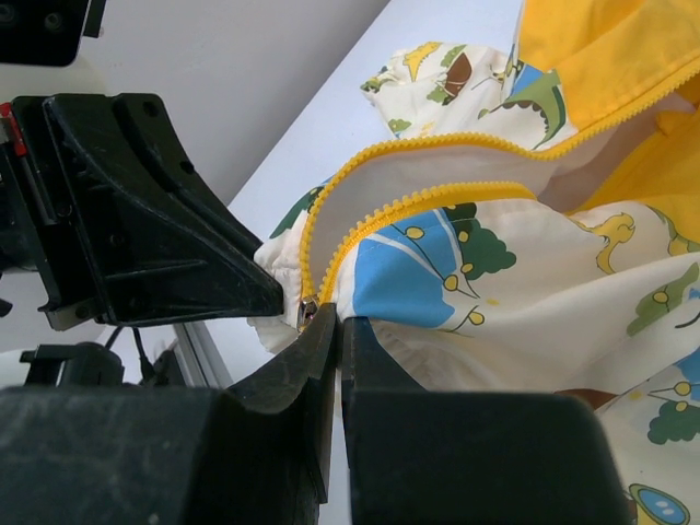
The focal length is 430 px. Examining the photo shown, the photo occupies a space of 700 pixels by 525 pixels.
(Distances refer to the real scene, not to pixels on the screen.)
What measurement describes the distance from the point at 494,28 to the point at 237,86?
0.37 m

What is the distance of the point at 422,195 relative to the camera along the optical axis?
0.483 feet

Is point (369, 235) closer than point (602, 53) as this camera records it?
Yes

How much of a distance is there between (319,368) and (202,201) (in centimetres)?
12.8

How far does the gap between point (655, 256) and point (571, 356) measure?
2.47 inches

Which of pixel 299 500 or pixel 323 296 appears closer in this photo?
pixel 299 500

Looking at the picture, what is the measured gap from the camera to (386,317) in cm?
13.1

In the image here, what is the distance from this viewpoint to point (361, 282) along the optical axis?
13.4 cm

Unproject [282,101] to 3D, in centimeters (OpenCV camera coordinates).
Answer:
(-12.1, -24.8, 67.0)

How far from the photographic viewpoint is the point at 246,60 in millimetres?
620

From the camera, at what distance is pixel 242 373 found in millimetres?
452

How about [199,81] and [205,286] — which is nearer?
[205,286]

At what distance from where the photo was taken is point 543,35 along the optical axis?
0.895 ft

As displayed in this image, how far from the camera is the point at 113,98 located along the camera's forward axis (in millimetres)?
186

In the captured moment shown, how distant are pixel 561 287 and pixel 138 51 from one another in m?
0.60

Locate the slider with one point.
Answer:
[308,312]

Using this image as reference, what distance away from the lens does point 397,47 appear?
576 millimetres

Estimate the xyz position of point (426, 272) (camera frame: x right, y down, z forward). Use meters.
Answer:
(0.021, 0.004, 0.140)
